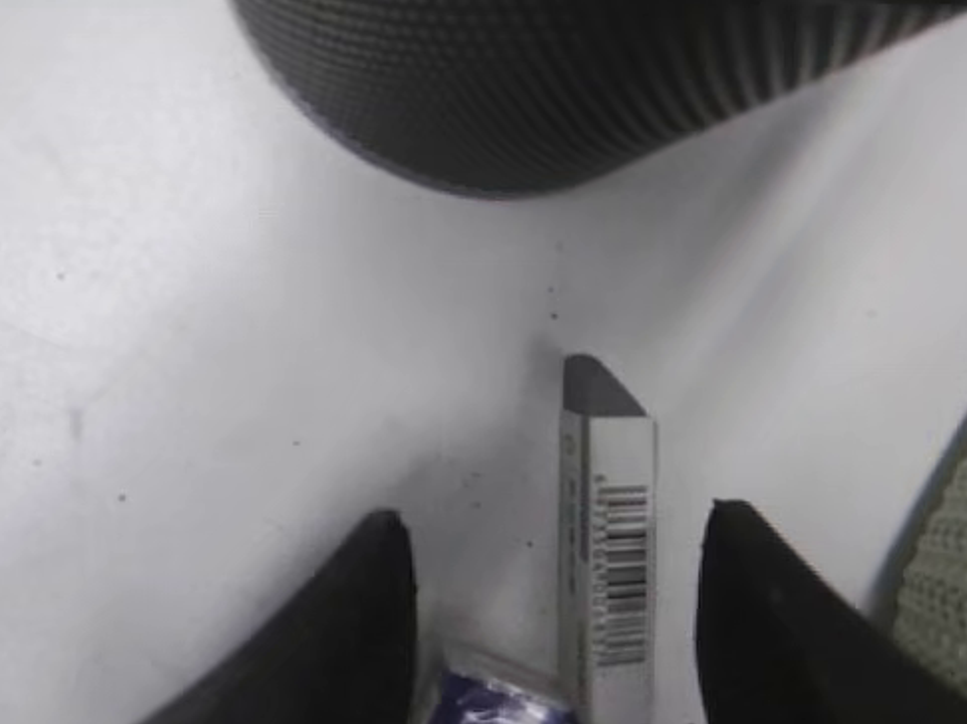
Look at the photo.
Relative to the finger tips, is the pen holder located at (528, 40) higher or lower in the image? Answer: higher
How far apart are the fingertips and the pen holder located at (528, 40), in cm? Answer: 7.0 centimeters
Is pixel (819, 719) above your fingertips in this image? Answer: no
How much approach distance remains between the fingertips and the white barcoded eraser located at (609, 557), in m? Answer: 0.019 meters
